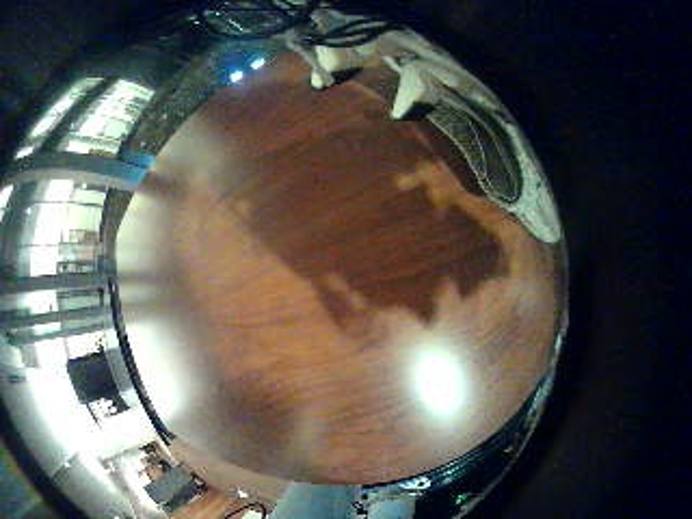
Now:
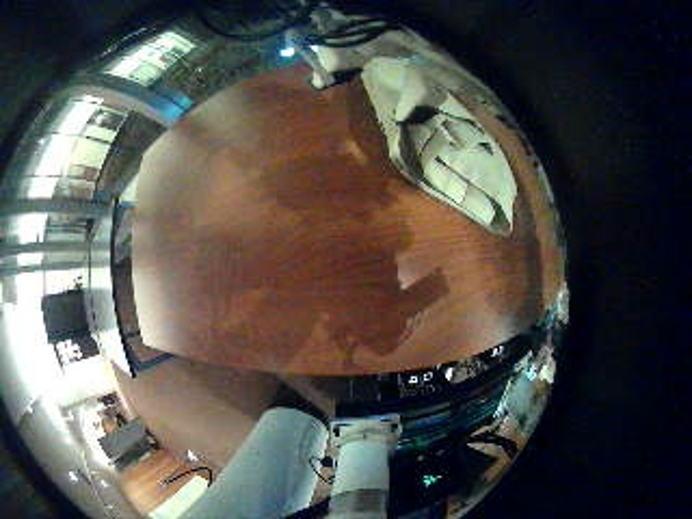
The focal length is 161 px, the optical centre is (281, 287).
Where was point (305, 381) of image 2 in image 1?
hidden
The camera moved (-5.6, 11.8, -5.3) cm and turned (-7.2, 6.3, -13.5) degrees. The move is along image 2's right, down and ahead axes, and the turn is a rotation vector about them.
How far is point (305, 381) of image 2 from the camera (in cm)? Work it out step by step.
In image 1: hidden, so can't triangulate
Depth: about 99.5 cm
